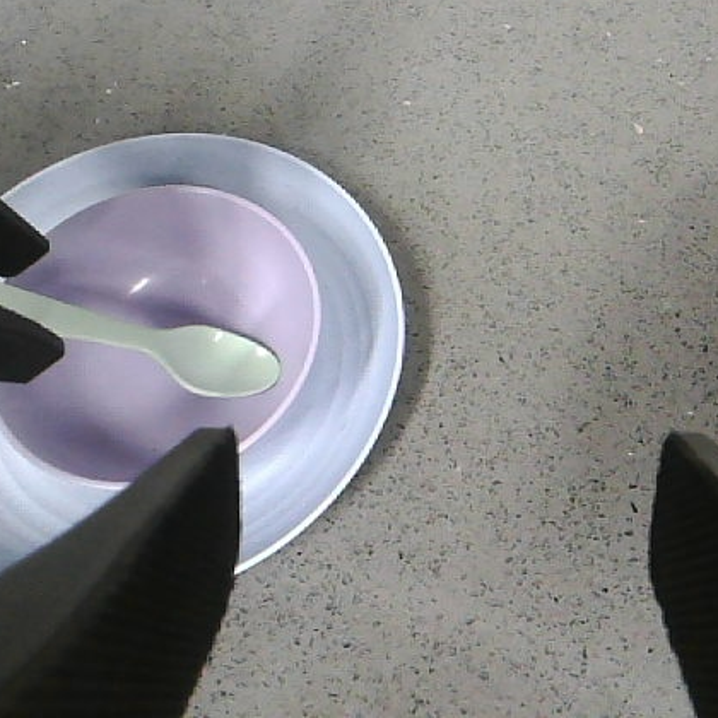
**Question:** Test item: indicate whether the lavender bowl at (166, 255) is located left or right of the gripper.
(A) right (B) left
**Answer:** (B)

